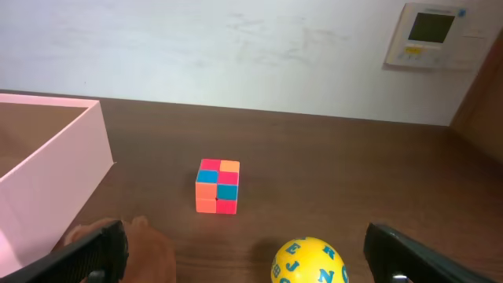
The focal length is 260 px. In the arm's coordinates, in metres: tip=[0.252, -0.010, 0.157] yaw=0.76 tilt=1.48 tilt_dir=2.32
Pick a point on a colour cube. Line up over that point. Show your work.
Colour cube: at (218, 186)
Going straight down, the gripper lands: below the image
Gap right in the image ≈ -0.027 m
Gap up in the image ≈ 0.172 m
Image right, in the arm's axes = (cos(yaw), sin(yaw)) = (cos(0.76), sin(0.76)) = (0.725, 0.689)
Image up, in the arm's axes = (-sin(yaw), cos(yaw)) = (-0.689, 0.725)
Move = gap right × image right + gap up × image up = -0.027 × (0.725, 0.689) + 0.172 × (-0.689, 0.725) = (-0.138, 0.106) m
New position = tip + move = (0.252, -0.010) + (-0.138, 0.106) = (0.114, 0.096) m
Distance to move = √((-0.138)² + 0.106²) = 0.174 m
Lined up before moving (within 0.02 m)? 0.174 ≥ 0.02, so no
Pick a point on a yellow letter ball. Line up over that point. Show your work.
Yellow letter ball: at (310, 263)
Going straight down, the gripper lands: below the image
Gap right in the image ≈ 0.058 m
Gap up in the image ≈ 0.064 m
Image right, in the arm's axes = (cos(yaw), sin(yaw)) = (cos(0.76), sin(0.76)) = (0.725, 0.689)
Image up, in the arm's axes = (-sin(yaw), cos(yaw)) = (-0.689, 0.725)
Move = gap right × image right + gap up × image up = 0.058 × (0.725, 0.689) + 0.064 × (-0.689, 0.725) = (-0.002, 0.086) m
New position = tip + move = (0.252, -0.010) + (-0.002, 0.086) = (0.250, 0.076) m
Distance to move = √((-0.002)² + 0.086²) = 0.086 m
Lined up before moving (within 0.02 m)? 0.086 ≥ 0.02, so no
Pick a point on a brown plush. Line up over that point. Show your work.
Brown plush: at (149, 248)
Going straight down, the gripper lands: below the image
Gap right in the image ≈ -0.093 m
Gap up in the image ≈ 0.113 m
Image right, in the arm's axes = (cos(yaw), sin(yaw)) = (cos(0.76), sin(0.76)) = (0.725, 0.689)
Image up, in the arm's axes = (-sin(yaw), cos(yaw)) = (-0.689, 0.725)
Move = gap right × image right + gap up × image up = -0.093 × (0.725, 0.689) + 0.113 × (-0.689, 0.725) = (-0.145, 0.018) m
New position = tip + move = (0.252, -0.010) + (-0.145, 0.018) = (0.107, 0.008) m
Distance to move = √((-0.145)² + 0.018²) = 0.146 m
Lined up before moving (within 0.02 m)? 0.146 ≥ 0.02, so no
